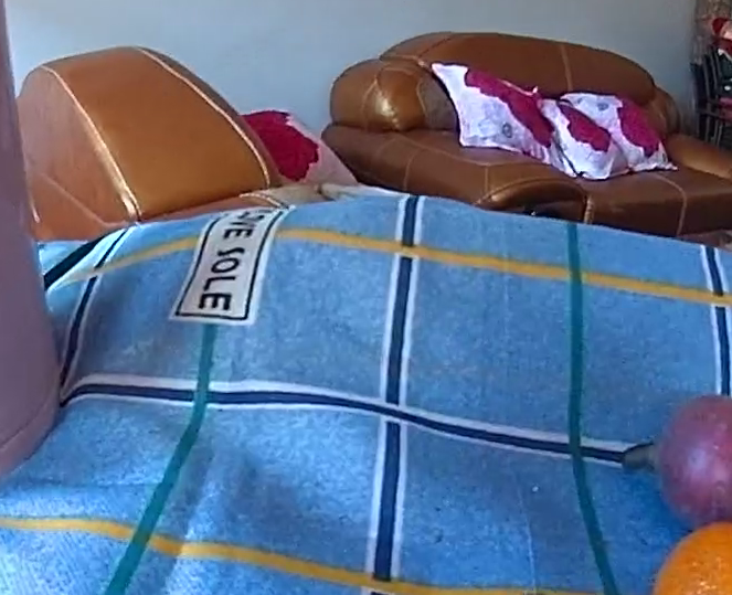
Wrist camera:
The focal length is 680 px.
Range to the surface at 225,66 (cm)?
235
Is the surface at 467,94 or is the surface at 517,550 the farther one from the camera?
surface at 467,94
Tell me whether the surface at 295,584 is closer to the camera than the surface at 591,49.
yes
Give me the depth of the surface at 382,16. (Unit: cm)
264
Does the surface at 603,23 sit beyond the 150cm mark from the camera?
yes
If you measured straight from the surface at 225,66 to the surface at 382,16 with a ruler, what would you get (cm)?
72
